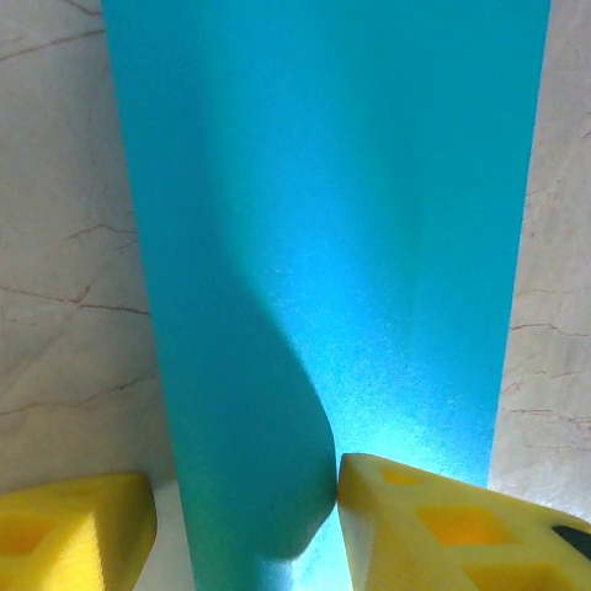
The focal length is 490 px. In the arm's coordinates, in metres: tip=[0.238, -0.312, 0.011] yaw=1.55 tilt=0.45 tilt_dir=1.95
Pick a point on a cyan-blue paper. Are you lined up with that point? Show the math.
Cyan-blue paper: at (328, 153)
Where the gripper would land: (233, 480)
Offset right in the image ≈ 0.018 m
Offset up in the image ≈ 0.059 m
Image right, in the arm's axes = (cos(yaw), sin(yaw)) = (cos(1.55), sin(1.55)) = (0.021, 1.000)
Image up, in the arm's axes = (-sin(yaw), cos(yaw)) = (-1.000, 0.021)
Move = offset right · image right + offset up · image up = 0.018 · (0.021, 1.000) + 0.059 · (-1.000, 0.021) = (-0.059, 0.019) m
Target = tip + move = (0.238, -0.312) + (-0.059, 0.019) = (0.179, -0.293) m
Distance to move = √((-0.059)² + 0.019²) = 0.062 m
Lined up (within 0.02 m)? 0.062 ≥ 0.02, so no
